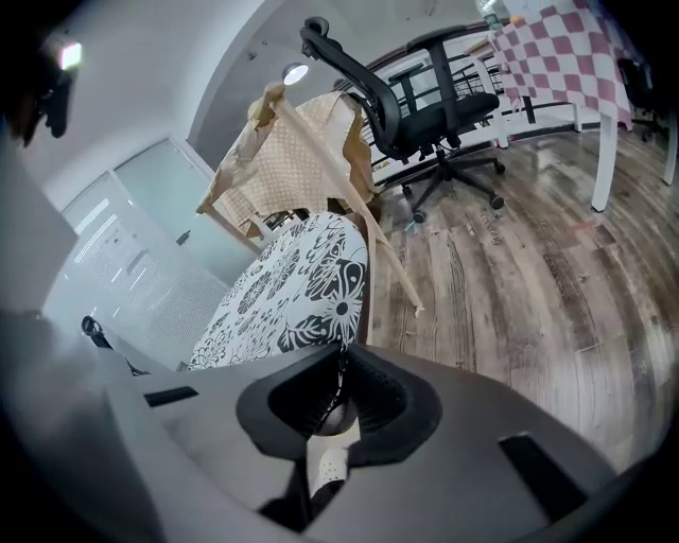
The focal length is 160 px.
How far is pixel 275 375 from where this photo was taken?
61 millimetres

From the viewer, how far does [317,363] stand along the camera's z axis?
7.7cm

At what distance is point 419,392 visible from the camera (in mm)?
52

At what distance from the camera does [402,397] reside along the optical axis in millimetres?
55

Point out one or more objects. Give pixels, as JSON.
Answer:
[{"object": "cushion", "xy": [293, 285]}, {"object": "black office chair", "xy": [431, 107]}, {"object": "beige cloth", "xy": [301, 155]}, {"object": "checked cloth", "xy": [562, 48]}]

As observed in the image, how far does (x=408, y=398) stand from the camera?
0.05 m

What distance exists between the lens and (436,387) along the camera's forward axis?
2.09 inches

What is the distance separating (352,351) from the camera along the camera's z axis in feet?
0.30
